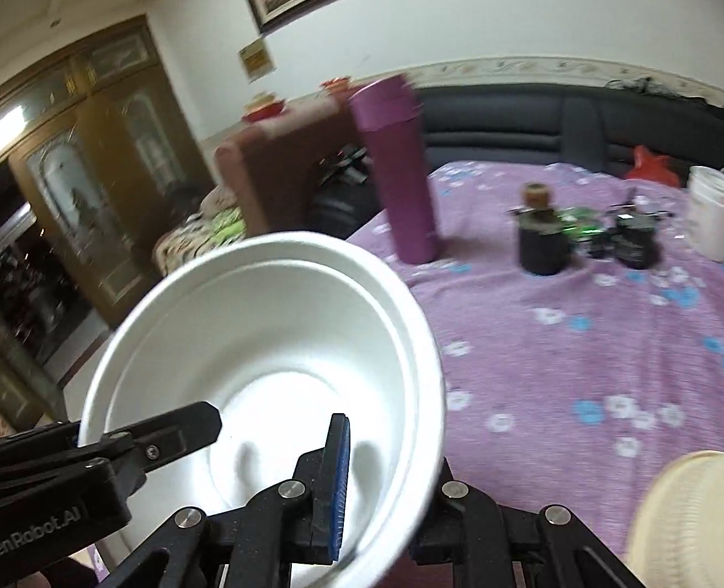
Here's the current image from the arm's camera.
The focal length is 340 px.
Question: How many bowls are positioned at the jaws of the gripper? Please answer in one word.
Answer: One

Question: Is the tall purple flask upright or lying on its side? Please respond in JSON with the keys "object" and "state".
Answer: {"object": "tall purple flask", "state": "upright"}

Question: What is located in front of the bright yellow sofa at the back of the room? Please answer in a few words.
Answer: The sofa is black; a table is before it.

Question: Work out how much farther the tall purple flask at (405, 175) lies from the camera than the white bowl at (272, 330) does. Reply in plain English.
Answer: The gap is 192 mm.

